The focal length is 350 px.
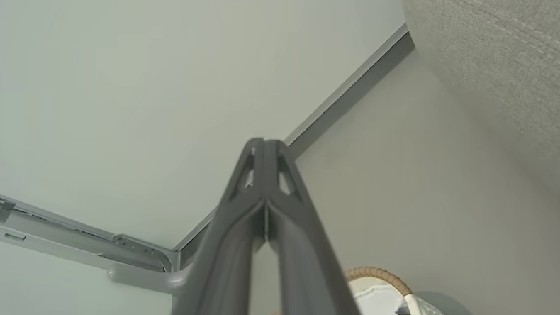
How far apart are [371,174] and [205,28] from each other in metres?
0.401

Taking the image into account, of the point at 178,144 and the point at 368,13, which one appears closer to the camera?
the point at 368,13

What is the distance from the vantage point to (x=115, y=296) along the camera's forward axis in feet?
2.387

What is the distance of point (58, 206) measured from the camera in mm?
758

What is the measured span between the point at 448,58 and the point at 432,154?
0.324m

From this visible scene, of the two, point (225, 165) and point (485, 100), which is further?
point (225, 165)

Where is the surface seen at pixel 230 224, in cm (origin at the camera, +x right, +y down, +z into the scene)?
(-1.0, 1.4, 7.5)

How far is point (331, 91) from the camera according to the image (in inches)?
28.01

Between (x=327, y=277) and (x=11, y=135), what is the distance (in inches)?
30.00

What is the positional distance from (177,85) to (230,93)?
0.103 m

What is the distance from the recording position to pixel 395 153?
0.641 m

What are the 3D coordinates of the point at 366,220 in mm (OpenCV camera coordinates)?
(149, 109, 632)

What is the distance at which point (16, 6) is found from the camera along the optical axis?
0.477 meters

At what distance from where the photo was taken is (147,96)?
0.631m

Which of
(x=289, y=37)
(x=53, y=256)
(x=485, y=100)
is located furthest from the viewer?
(x=53, y=256)

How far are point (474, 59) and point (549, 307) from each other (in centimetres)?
32.3

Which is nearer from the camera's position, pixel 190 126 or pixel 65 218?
pixel 190 126

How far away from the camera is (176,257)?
0.940 m

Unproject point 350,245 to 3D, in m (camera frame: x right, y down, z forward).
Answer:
(0.123, 0.152, 0.638)

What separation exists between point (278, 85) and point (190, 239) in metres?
0.496

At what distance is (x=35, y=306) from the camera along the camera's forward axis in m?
0.609

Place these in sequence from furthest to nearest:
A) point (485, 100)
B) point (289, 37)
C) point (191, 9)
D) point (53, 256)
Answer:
point (53, 256), point (289, 37), point (191, 9), point (485, 100)

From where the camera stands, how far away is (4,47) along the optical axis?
1.676 ft
